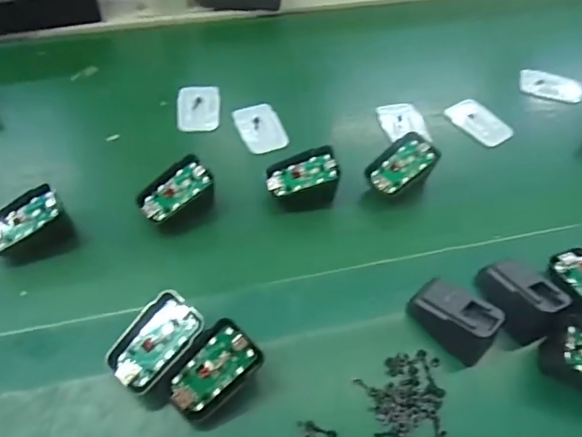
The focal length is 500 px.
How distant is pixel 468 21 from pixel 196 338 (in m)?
0.748

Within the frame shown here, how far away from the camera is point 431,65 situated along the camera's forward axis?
34.61 inches

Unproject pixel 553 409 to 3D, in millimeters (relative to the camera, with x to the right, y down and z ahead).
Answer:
(211, 154, 401)

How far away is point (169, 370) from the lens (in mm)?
351

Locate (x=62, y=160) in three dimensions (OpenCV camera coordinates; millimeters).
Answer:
(-237, -60, 517)

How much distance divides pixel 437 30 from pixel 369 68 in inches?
5.28

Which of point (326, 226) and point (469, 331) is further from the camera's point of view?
point (326, 226)

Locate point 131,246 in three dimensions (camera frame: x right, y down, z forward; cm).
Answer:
(-16.9, 3.0, 53.1)

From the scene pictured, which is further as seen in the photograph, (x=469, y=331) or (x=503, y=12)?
(x=503, y=12)

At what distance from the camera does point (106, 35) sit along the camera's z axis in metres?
0.621

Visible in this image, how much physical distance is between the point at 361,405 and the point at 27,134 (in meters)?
0.431

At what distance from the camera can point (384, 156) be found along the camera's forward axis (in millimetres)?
491

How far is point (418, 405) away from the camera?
0.369 m

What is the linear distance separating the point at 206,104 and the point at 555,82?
0.424 m

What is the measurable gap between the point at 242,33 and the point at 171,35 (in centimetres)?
10.4

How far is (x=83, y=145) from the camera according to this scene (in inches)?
21.37

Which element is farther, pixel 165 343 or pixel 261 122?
pixel 261 122

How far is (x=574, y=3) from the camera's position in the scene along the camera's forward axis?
0.818 meters

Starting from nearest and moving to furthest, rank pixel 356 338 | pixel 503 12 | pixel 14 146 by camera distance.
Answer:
pixel 356 338
pixel 14 146
pixel 503 12

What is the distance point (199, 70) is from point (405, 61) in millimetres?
379

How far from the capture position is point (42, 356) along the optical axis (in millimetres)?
370

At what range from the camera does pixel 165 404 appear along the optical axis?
0.352 metres

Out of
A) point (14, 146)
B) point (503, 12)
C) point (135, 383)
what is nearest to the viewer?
point (135, 383)
